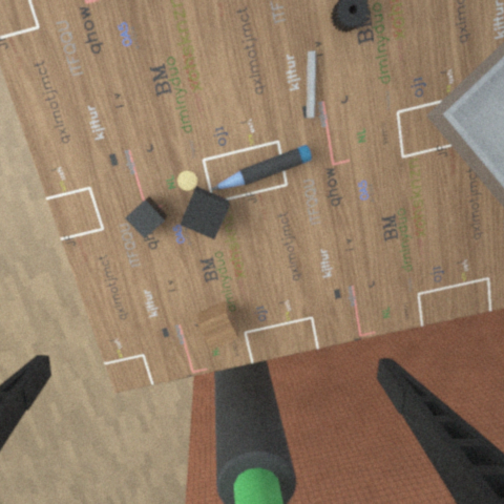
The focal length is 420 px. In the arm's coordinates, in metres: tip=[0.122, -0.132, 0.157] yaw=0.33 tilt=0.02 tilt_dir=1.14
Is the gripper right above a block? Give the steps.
Block: at (205, 212)
Going straight down, the gripper lands at: (211, 222)
Gap right in the picture ≈ -0.006 m
Gap up in the picture ≈ 0.008 m
Picture right, in the arm's axes = (cos(yaw), sin(yaw)) = (cos(0.33), sin(0.33)) = (0.946, 0.324)
Picture up, in the arm's axes = (-sin(yaw), cos(yaw)) = (-0.324, 0.946)
Move = gap right × picture right + gap up × picture up = -0.006 × (0.946, 0.324) + 0.008 × (-0.324, 0.946) = (-0.008, 0.006) m
Goal = tip + move = (0.122, -0.132) + (-0.008, 0.006) = (0.114, -0.126) m
Length of the move = √((-0.008)² + 0.006²) = 0.010 m
Lined up (within 0.02 m)? 0.010 < 0.02, so yes
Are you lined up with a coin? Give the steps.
Coin: at (187, 181)
Going straight down, the gripper lands at: (211, 222)
Gap right in the picture ≈ -0.023 m
Gap up in the picture ≈ 0.032 m
Picture right, in the arm's axes = (cos(yaw), sin(yaw)) = (cos(0.33), sin(0.33)) = (0.946, 0.324)
Picture up, in the arm's axes = (-sin(yaw), cos(yaw)) = (-0.324, 0.946)
Move = gap right × picture right + gap up × picture up = -0.023 × (0.946, 0.324) + 0.032 × (-0.324, 0.946) = (-0.032, 0.023) m
Goal = tip + move = (0.122, -0.132) + (-0.032, 0.023) = (0.090, -0.109) m
Length of the move = √((-0.032)² + 0.023²) = 0.039 m
Lined up (within 0.02 m)? 0.039 ≥ 0.02, so no
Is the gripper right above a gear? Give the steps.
Gear: at (349, 14)
Going straight down, the gripper lands at: (211, 222)
Gap right in the picture ≈ 0.112 m
Gap up in the picture ≈ 0.170 m
Picture right, in the arm's axes = (cos(yaw), sin(yaw)) = (cos(0.33), sin(0.33)) = (0.946, 0.324)
Picture up, in the arm's axes = (-sin(yaw), cos(yaw)) = (-0.324, 0.946)
Move = gap right × picture right + gap up × picture up = 0.112 × (0.946, 0.324) + 0.170 × (-0.324, 0.946) = (0.051, 0.197) m
Goal = tip + move = (0.122, -0.132) + (0.051, 0.197) = (0.173, 0.065) m
Length of the move = √(0.051² + 0.197²) = 0.203 m
Lined up (within 0.02 m)? 0.203 ≥ 0.02, so no
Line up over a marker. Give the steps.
Marker: at (268, 168)
Going straight down, the gripper lands at: (211, 222)
Gap right in the picture ≈ 0.051 m
Gap up in the picture ≈ 0.045 m
Picture right, in the arm's axes = (cos(yaw), sin(yaw)) = (cos(0.33), sin(0.33)) = (0.946, 0.324)
Picture up, in the arm's axes = (-sin(yaw), cos(yaw)) = (-0.324, 0.946)
Move = gap right × picture right + gap up × picture up = 0.051 × (0.946, 0.324) + 0.045 × (-0.324, 0.946) = (0.034, 0.059) m
Goal = tip + move = (0.122, -0.132) + (0.034, 0.059) = (0.156, -0.073) m
Length of the move = √(0.034² + 0.059²) = 0.068 m
Lined up before the move (within 0.02 m)? 0.068 ≥ 0.02, so no
